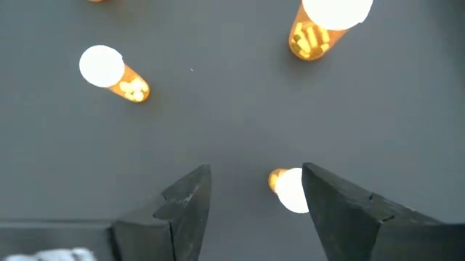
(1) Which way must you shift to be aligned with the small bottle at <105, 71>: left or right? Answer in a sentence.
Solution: With the gripper as reference, the small bottle at <105, 71> sits to the left.
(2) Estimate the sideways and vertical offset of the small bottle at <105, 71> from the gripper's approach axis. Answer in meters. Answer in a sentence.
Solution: It's 0.095 m to the left and 0.039 m up in the gripper's frame.
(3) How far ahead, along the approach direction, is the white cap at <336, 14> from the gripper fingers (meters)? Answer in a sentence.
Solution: Along where the gripper points, the separation between its tips and the white cap at <336, 14> is 0.072 m.
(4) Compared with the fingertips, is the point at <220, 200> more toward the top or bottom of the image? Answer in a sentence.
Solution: The point at <220, 200> is nearer the bottom of the image than the fingertips.
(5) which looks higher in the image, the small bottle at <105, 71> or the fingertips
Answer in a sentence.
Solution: The small bottle at <105, 71> is higher in the image.
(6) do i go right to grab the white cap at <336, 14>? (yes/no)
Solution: yes
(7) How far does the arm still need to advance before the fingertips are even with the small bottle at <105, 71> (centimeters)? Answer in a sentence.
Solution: For the fingertips to be even with the small bottle at <105, 71>, the arm must advance 6.2 cm.
